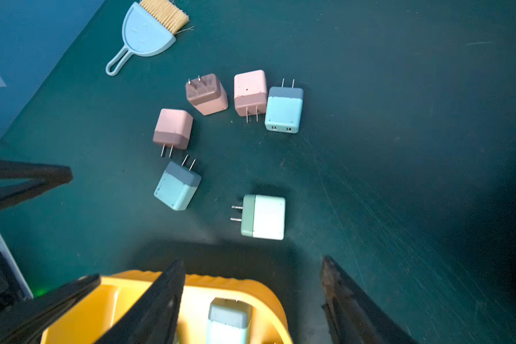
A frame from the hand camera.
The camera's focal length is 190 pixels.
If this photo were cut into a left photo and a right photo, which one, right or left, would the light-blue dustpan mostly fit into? left
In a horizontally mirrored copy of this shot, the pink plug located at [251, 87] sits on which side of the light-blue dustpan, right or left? left
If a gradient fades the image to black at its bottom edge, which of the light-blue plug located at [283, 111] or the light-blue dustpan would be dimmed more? the light-blue plug
